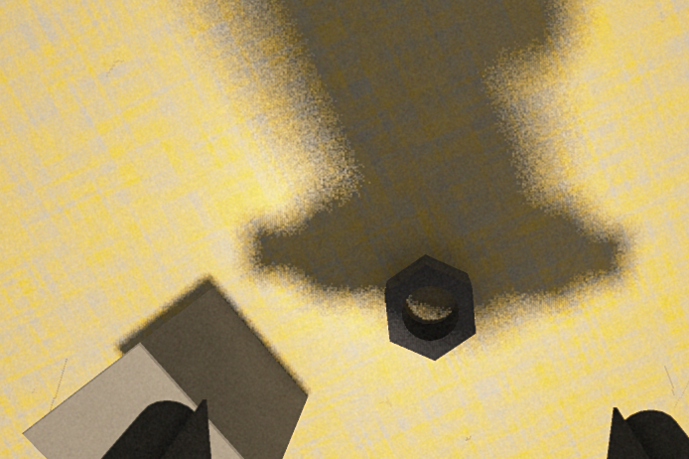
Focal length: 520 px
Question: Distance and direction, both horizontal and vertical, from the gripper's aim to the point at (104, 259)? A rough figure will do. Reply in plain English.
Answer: Approximately 0.12 metres left and 0.00 metres up.

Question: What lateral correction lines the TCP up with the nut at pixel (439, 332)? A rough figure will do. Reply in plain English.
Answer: About 0.01 metres right.

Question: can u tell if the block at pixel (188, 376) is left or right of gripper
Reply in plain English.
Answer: Left, judging by the image.

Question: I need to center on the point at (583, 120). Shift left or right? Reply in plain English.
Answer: I'd say right.

